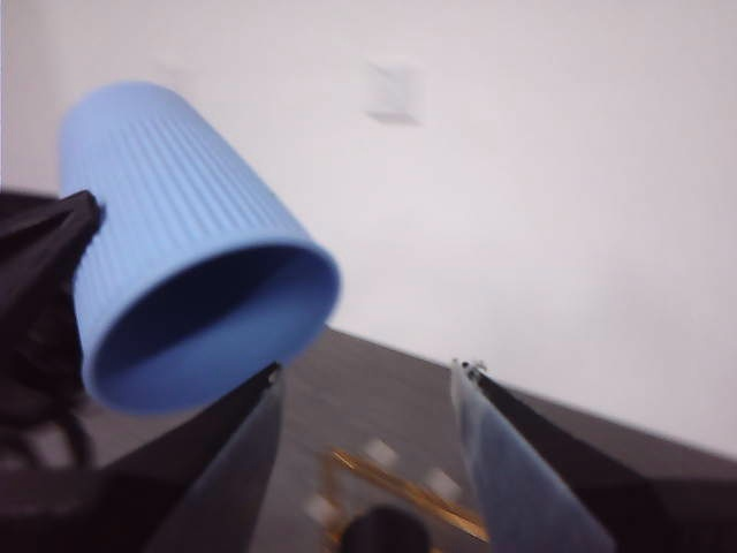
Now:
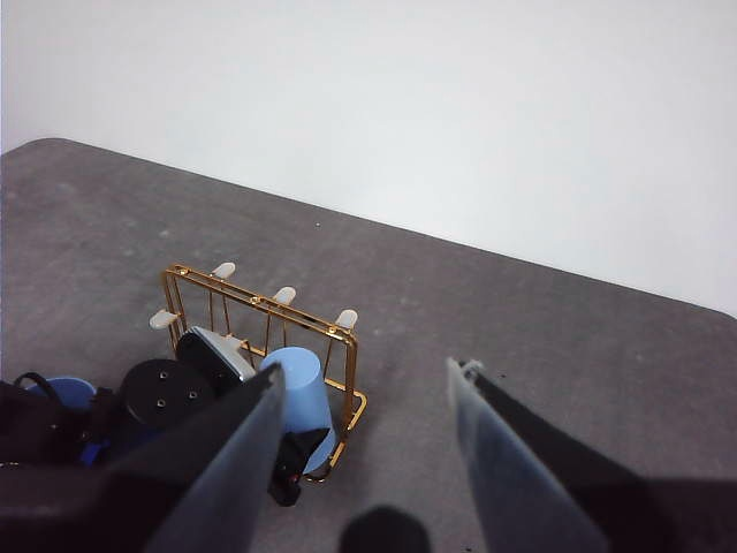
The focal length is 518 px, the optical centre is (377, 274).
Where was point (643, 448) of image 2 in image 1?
out of view
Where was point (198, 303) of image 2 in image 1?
[356, 480]
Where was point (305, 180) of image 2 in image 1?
[465, 349]
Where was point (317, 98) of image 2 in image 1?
[481, 274]
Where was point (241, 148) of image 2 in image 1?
[404, 316]
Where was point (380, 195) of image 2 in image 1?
[546, 369]
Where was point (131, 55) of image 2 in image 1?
[317, 237]
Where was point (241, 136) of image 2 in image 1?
[405, 306]
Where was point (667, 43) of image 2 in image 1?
out of view
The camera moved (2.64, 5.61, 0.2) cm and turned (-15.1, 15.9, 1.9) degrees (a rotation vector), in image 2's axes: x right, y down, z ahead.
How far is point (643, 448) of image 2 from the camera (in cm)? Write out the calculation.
Match in image 1: out of view, so can't triangulate
Estimated depth ≈ 63.8 cm
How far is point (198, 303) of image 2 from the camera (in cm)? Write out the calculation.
Match in image 1: (356, 480)
Lens distortion: small
With the camera's turn undone = (356, 480) rotated by (15.1, -15.9, -1.9) degrees = (217, 342)
Parallax in y = 342 − 303 = 39 px
Pixels from centre = 342 − 274 = 68 px
Depth = (focal length × move down − pixels from centre × move ahead) / parallax = (518 × 5.61 − 68 × 0.2) / 39 = (2905.98 − 13.6) / 39 = 2892.38 / 39 = 74.2 cm
